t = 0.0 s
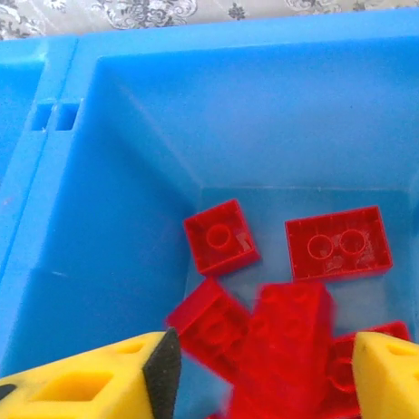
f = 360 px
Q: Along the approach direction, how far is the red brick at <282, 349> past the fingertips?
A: Measured along the approach axis, the fingertips are short of the red brick at <282, 349> by 1.8in.
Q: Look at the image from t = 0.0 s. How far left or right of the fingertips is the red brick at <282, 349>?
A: The lateral offset of the red brick at <282, 349> from the gripper fingertips is 0.3in to the right.
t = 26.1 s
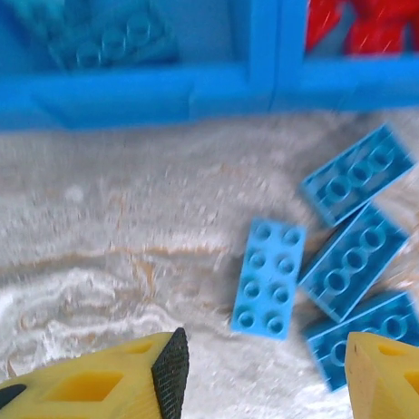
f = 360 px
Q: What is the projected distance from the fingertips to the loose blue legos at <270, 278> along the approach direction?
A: Counting only the direction the gripper points, the loose blue legos at <270, 278> is ahead of the jaw tips by 3.7in.
